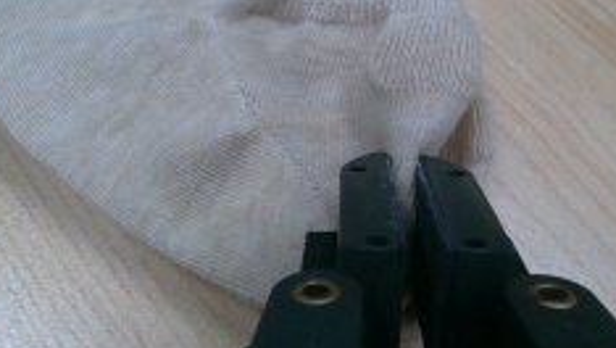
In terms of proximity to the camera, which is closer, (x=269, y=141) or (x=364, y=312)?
(x=364, y=312)

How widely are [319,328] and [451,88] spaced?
0.212 ft

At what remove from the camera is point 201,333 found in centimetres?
10.8

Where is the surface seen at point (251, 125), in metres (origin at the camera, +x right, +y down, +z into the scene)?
(-0.010, -0.009, 0.110)

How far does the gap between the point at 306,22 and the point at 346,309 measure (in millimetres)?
80

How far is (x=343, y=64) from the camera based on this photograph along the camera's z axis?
123 millimetres

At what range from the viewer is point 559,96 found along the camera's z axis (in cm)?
13.6

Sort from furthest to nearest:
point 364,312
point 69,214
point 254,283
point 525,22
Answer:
point 525,22 > point 69,214 > point 254,283 > point 364,312

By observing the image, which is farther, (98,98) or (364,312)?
(98,98)

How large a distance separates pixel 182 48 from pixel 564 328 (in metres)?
0.09

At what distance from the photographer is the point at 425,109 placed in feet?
0.36

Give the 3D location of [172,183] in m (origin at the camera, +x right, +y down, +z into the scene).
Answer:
(-0.024, 0.002, 0.103)

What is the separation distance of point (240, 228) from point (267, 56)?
1.65 inches

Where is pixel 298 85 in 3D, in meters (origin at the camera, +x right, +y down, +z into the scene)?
(-0.002, -0.018, 0.119)

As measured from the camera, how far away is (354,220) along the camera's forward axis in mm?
82

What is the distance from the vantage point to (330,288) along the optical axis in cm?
7.1

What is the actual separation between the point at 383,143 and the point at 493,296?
42 millimetres

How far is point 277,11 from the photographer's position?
0.13 metres

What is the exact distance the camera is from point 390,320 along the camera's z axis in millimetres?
76

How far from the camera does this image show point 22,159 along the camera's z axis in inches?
4.70

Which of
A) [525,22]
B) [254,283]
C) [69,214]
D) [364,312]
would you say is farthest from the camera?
[525,22]

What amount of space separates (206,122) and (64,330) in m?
0.05
